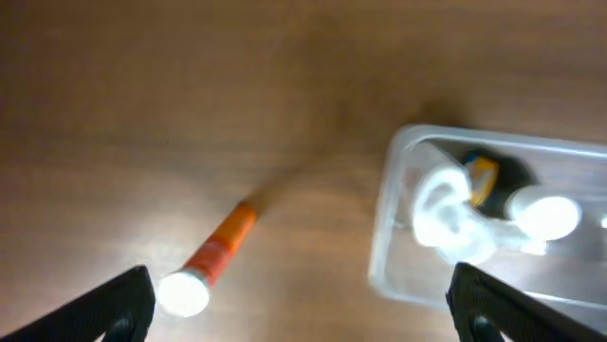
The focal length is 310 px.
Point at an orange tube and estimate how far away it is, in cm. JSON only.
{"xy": [210, 260], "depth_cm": 23.9}
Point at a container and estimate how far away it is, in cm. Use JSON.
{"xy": [555, 270], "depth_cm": 31.0}
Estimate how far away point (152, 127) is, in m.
0.334
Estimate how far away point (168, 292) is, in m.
0.220
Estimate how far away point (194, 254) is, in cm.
24.7
